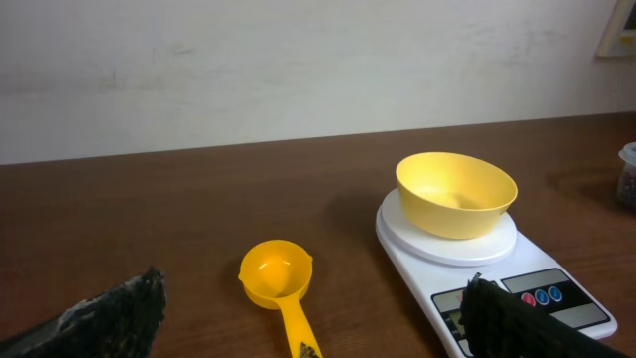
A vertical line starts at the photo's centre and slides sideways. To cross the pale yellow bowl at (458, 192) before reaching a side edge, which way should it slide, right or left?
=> Right.
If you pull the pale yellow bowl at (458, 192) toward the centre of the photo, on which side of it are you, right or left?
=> Left.
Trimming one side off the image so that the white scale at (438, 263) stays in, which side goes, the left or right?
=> Left.
